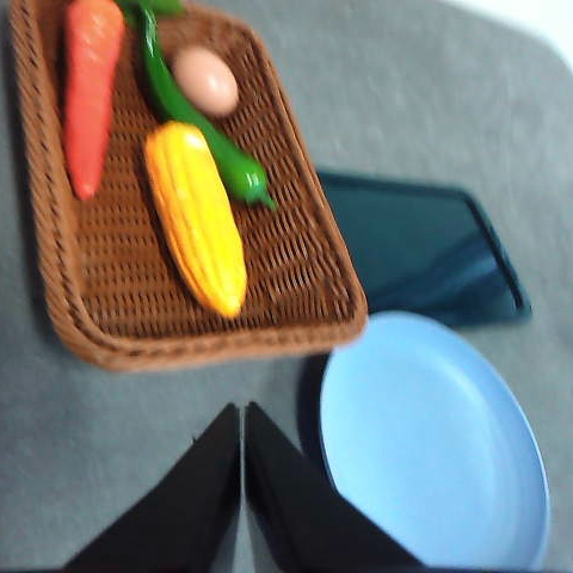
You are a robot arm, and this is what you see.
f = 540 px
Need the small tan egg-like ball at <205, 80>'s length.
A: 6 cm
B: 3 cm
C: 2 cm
A: 6 cm
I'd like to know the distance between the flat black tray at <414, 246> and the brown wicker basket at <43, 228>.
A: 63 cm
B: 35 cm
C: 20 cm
B: 35 cm
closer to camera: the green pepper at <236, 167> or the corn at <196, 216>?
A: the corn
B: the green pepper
A: the corn
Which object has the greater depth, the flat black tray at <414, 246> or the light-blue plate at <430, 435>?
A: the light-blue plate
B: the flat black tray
B: the flat black tray
